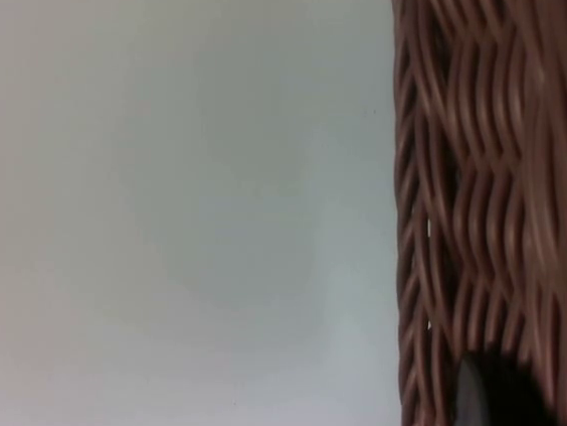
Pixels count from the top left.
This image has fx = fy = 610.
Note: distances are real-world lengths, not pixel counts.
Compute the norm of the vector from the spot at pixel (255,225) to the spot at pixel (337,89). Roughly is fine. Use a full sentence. The Euclidean distance from the spot at pixel (255,225) to the spot at pixel (337,89) measures 0.11 meters.
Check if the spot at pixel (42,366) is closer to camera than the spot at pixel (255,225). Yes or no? yes
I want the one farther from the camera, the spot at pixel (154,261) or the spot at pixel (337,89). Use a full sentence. Between the spot at pixel (154,261) and the spot at pixel (337,89), the object deeper in the scene is the spot at pixel (337,89).
